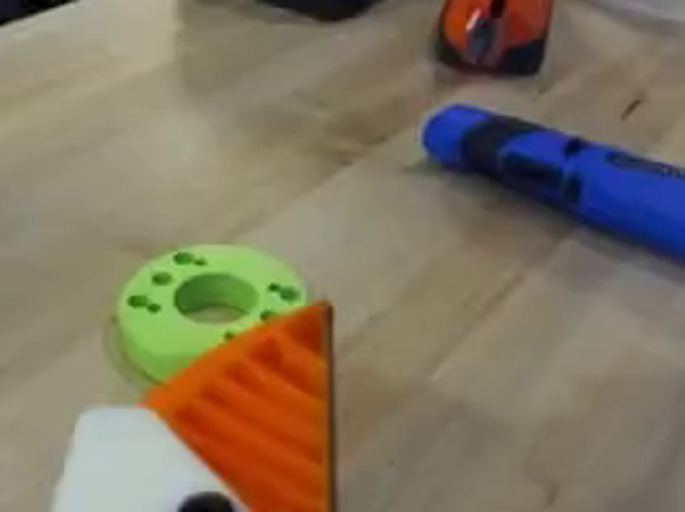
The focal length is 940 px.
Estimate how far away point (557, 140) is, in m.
0.535
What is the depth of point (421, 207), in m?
0.543
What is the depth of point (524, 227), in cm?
53.3
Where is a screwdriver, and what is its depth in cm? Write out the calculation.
Pixel: (650, 201)
Endpoints: (611, 229), (635, 156)
Size in the image = √((635 − 611)² + (229 − 156)²) = 77 px
Physical size ≈ 4.2 cm
Depth = focal length × physical size ÷ size in the image = 940 × 4.2 ÷ 77 = 51.3 cm
